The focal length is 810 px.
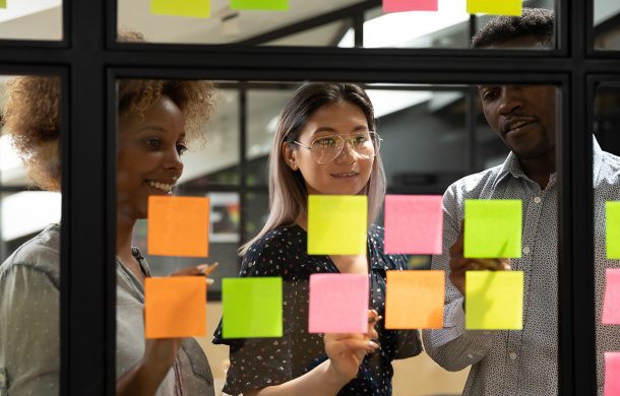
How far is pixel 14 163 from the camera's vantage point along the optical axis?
175 centimetres

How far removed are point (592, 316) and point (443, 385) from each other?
232 cm

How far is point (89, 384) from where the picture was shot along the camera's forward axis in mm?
1342

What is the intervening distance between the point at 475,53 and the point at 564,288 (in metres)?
0.45

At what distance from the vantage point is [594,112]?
4.77ft

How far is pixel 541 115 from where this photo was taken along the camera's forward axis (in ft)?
5.08

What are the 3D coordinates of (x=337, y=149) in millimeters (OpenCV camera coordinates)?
(56, -97, 1620)

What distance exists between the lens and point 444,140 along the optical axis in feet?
36.9

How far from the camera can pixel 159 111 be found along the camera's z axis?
1504 mm

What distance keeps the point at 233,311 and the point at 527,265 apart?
62cm

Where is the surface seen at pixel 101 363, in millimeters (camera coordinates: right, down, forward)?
(-348, 276, 1345)

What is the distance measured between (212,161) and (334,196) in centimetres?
281

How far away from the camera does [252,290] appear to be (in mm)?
1434

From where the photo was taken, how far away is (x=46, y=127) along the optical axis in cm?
143

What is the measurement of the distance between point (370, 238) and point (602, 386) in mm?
569

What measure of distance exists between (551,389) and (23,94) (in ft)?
3.84

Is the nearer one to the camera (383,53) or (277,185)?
(383,53)

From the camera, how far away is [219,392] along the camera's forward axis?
1608 mm

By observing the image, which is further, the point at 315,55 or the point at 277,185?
the point at 277,185

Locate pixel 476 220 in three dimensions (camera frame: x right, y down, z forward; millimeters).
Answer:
(309, 43, 1501)
